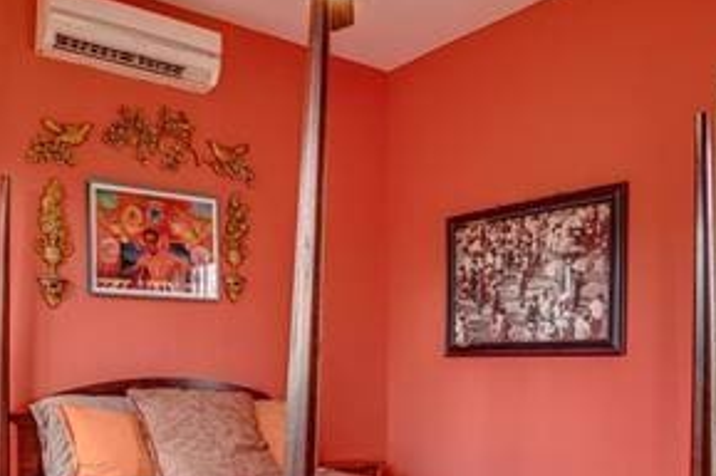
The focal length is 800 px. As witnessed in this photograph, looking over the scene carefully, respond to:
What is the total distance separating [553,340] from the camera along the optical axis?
364 cm

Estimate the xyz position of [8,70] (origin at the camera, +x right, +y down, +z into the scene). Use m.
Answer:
(-1.47, -0.69, 3.37)

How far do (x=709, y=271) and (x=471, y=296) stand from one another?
1.69 m

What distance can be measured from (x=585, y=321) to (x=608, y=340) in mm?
141

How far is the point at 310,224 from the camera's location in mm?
1528

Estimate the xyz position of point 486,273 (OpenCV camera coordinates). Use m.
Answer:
(0.62, 0.19, 3.97)

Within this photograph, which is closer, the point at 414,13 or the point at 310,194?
the point at 310,194

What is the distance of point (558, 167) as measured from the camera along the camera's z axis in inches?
148

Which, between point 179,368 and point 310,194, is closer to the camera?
point 310,194

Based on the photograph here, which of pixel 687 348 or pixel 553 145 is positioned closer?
pixel 687 348

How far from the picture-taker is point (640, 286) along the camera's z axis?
3.38m

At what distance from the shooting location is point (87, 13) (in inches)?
134

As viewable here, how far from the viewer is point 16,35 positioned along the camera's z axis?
11.2 ft

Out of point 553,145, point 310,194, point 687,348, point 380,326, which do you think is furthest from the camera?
point 380,326

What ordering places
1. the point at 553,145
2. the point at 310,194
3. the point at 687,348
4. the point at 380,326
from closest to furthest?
the point at 310,194, the point at 687,348, the point at 553,145, the point at 380,326

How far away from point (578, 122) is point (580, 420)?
4.29ft

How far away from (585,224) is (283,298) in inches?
58.7

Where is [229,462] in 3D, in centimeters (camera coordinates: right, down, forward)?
(-52, 90, 307)

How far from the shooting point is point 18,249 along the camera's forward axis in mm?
3286

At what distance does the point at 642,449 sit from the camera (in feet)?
10.7

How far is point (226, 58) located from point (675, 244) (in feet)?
7.37

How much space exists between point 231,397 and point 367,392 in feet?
3.93

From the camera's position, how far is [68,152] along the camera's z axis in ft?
11.4
